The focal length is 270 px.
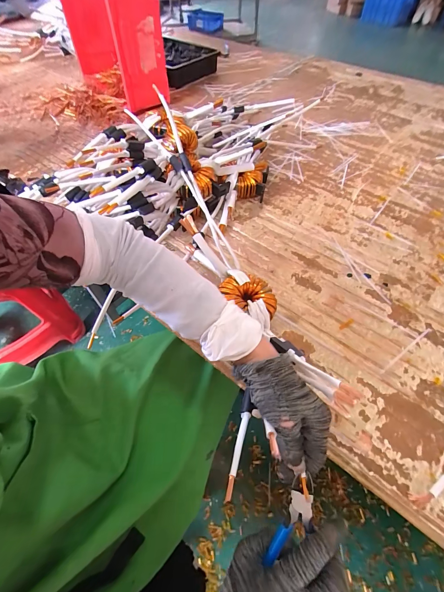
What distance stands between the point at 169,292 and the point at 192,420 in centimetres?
24.9

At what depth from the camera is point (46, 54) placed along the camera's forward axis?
1.06 meters

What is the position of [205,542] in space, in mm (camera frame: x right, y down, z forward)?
(-51, 736, 801)

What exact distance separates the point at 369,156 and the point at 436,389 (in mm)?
579

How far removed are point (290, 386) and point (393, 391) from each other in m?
0.19

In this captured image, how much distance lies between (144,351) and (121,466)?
0.559 ft

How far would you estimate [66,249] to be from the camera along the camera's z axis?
0.24 metres

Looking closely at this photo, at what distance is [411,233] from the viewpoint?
0.53 meters

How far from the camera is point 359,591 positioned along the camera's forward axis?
0.74 metres

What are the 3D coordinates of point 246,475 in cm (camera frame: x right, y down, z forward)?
(8.3, 59.8, 89.6)

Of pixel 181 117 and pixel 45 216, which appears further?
pixel 181 117

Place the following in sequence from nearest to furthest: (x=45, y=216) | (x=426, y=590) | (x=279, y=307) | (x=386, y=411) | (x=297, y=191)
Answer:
(x=45, y=216), (x=386, y=411), (x=279, y=307), (x=297, y=191), (x=426, y=590)

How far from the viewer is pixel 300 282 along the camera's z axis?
0.46 m

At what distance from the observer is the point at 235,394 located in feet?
1.70

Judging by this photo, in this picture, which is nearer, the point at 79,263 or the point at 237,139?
the point at 79,263

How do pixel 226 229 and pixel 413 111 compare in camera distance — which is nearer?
pixel 226 229

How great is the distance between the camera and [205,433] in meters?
0.53

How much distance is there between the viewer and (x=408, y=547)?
0.79 m

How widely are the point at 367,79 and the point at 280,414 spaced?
120.7cm

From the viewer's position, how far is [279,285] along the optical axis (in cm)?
45.8

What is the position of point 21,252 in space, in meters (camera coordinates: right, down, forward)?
(-0.153, -0.033, 0.204)

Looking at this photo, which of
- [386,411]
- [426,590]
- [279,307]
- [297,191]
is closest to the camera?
[386,411]

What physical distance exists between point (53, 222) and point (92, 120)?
740mm
